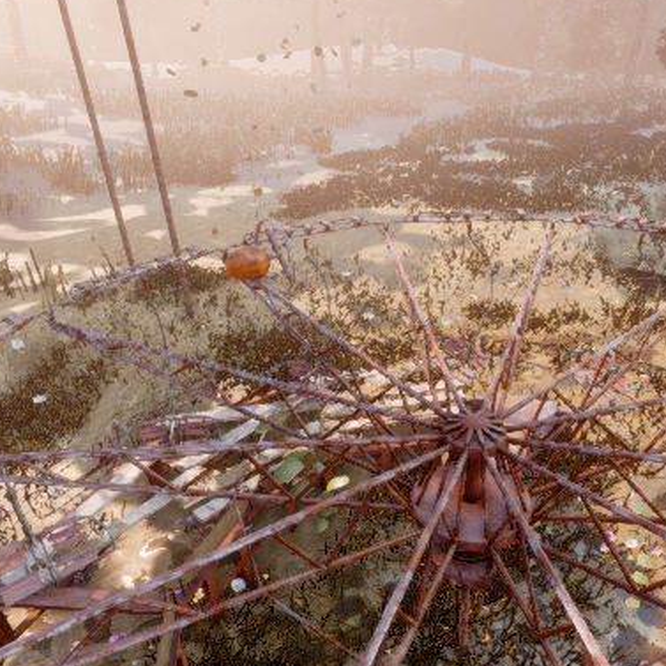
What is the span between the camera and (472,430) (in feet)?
15.5

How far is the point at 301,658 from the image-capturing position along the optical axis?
6.90m

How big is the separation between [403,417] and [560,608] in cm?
387

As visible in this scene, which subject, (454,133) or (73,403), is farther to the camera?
(454,133)

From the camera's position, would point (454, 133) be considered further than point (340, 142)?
No

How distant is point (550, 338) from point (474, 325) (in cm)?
187

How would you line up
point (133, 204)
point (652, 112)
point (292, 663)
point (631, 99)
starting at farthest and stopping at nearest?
point (631, 99) → point (652, 112) → point (133, 204) → point (292, 663)

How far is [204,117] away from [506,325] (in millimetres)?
38353

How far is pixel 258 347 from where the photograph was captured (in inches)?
516

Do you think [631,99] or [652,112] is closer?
[652,112]

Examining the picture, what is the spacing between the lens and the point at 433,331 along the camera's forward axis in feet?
46.6

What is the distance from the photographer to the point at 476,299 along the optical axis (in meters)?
15.3

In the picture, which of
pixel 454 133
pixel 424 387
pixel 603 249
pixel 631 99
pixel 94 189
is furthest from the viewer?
pixel 631 99

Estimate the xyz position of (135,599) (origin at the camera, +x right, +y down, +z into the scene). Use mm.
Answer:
(-1186, 1618, 3392)

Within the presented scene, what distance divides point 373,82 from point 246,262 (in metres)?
78.5

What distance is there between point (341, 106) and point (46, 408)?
4660 cm

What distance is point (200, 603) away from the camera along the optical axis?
7.81 meters

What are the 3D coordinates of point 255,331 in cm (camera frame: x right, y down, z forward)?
(-181, -1, 1367)

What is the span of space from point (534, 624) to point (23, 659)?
23.4ft

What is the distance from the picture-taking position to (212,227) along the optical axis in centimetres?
2224

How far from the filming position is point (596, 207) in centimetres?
2029

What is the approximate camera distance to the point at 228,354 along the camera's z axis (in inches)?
505

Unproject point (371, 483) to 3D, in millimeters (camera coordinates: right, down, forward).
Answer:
(309, 1166, 4282)
